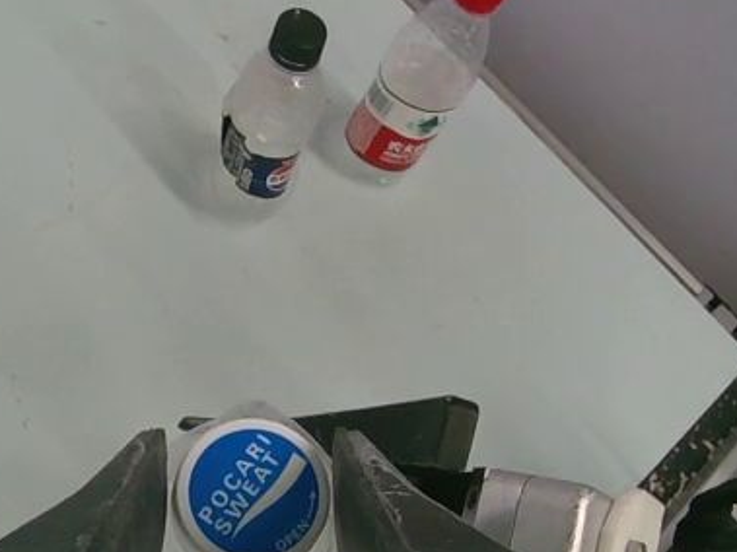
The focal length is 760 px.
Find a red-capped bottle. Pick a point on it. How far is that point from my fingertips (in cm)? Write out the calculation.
Where the fingertips would meet: pixel (247, 451), depth: about 14.9 cm
Red-capped bottle: pixel (430, 69), depth: about 48.9 cm
Forward = object depth - fingertip depth = 48.9 - 14.9 = 34.0 cm
Right of the fingertips: about 11.4 cm
Down from the fingertips: about -20.7 cm
Total distance = sqrt(forward^2 + right^2 + down^2) = sqrt(34.0^2 + 11.4^2 + (-20.7)^2) = 41.4 cm
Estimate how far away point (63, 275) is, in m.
0.502
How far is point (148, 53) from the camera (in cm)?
58.9
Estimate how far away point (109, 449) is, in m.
0.464
